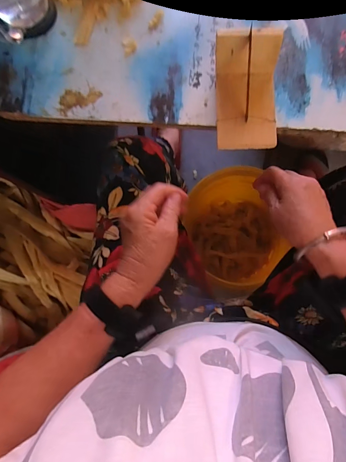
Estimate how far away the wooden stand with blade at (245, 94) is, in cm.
35.5
